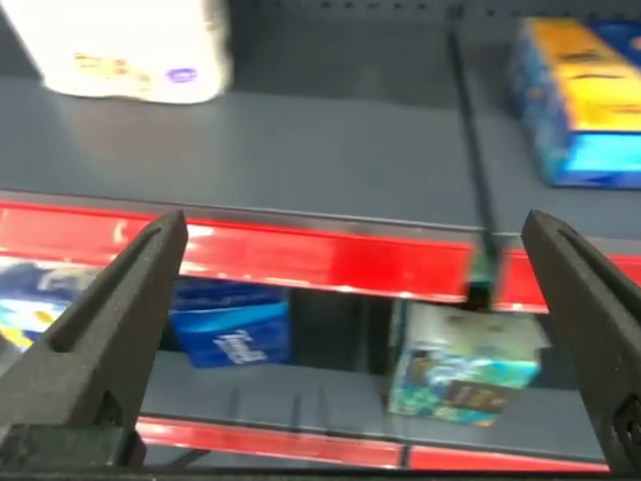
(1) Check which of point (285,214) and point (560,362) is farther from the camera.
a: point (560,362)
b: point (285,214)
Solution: a
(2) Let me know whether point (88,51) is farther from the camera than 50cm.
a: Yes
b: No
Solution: b
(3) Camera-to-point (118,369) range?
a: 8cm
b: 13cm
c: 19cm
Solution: a
